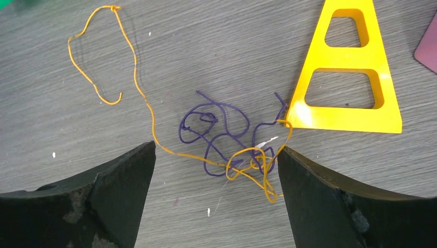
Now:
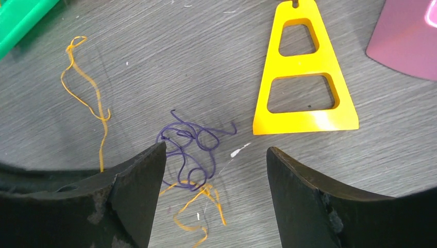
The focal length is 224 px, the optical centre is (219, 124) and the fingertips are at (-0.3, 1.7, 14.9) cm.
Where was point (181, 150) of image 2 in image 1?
[200, 136]
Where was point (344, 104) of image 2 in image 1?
[388, 105]
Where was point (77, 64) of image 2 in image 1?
[91, 28]
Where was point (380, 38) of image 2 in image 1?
[431, 42]
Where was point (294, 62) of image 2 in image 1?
[340, 54]
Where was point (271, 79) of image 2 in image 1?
[313, 70]
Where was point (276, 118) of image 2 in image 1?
[313, 112]
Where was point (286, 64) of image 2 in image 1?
[331, 56]
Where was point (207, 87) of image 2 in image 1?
[237, 71]
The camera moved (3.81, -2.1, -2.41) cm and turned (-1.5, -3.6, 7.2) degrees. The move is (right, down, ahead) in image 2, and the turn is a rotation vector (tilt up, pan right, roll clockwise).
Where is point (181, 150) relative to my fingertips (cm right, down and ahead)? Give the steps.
Same point in image 1: (200, 136)
Lens distortion: small
With the camera's turn undone = (200, 136) rotated by (1.5, 3.6, -7.2) degrees = (215, 132)
Disparity in x = 215 − 181 = 34 px
Pixels from centre = 215 − 219 = -4 px
Depth = (focal length × move right − pixels from centre × move ahead) ÷ disparity = (224 × 3.81 − (-4) × (-2.41)) ÷ 34 = (853.44 − 9.64) ÷ 34 = 843.8 ÷ 34 = 24.8 cm
Right of the camera = (x − centre x) × depth ÷ focal length = (181 − 219) × 24.8 ÷ 224 = -4.2 cm
Down from the camera = (y − centre y) × depth ÷ focal length = (150 − 124) × 24.8 ÷ 224 = 2.9 cm
From the fingertips = (right, down, depth) − fingertips = (-4.2, 2.9, 24.8) − (-0.3, 1.7, 14.9) = (-3.9, 1.2, 9.9) cm
Between the fingers? no
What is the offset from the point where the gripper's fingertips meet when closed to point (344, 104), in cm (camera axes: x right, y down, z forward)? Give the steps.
Same point in image 1: (388, 105)
Lens distortion: small
With the camera's turn undone = (388, 105) rotated by (1.5, 3.6, -7.2) degrees = (408, 75)
Disparity in x = 408 − 344 = 64 px
Pixels from centre = 408 − 219 = 189 px
Depth = (focal length × move right − pixels from centre × move ahead) ÷ disparity = (224 × 3.81 − 189 × (-2.41)) ÷ 64 = (853.44 − (-455.49)) ÷ 64 = 1308.93 ÷ 64 = 20.5 cm
Right of the camera = (x − centre x) × depth ÷ focal length = (344 − 219) × 20.5 ÷ 224 = 11.4 cm
Down from the camera = (y − centre y) × depth ÷ focal length = (104 − 124) × 20.5 ÷ 224 = -1.8 cm
From the fingertips = (right, down, depth) − fingertips = (11.4, -1.8, 20.5) − (-0.3, 1.7, 14.9) = (11.7, -3.5, 5.6) cm
Between the fingers? no
